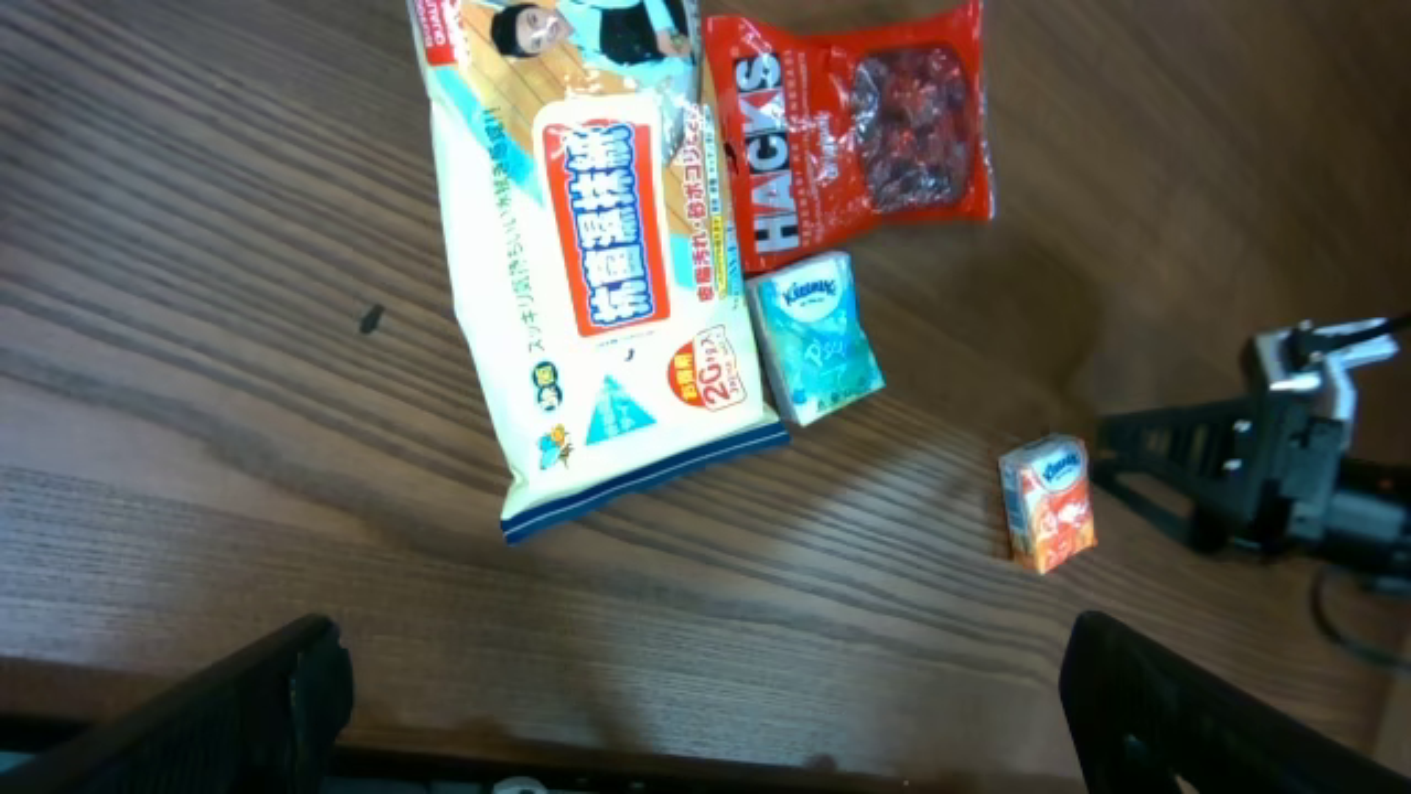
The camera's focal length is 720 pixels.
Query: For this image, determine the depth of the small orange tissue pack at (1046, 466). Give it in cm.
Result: Roughly 42.9 cm.
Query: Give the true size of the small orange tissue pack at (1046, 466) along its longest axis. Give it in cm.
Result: Somewhere around 8.0 cm.
